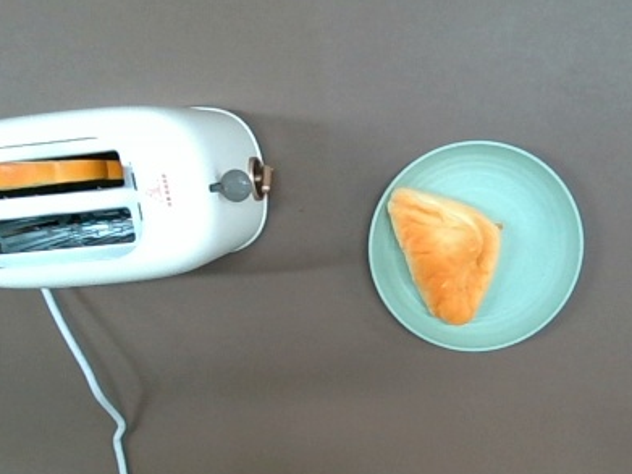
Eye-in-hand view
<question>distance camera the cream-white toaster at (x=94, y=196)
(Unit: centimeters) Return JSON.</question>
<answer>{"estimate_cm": 46.3}</answer>
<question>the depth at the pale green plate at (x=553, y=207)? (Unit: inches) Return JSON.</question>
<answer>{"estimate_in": 22.7}</answer>
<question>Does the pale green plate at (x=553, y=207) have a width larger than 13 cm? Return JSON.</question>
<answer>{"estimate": true}</answer>
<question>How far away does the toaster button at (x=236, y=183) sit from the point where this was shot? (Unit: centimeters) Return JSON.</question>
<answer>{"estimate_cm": 47.3}</answer>
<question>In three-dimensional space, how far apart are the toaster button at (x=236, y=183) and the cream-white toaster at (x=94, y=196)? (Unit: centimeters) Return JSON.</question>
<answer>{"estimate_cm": 10.5}</answer>
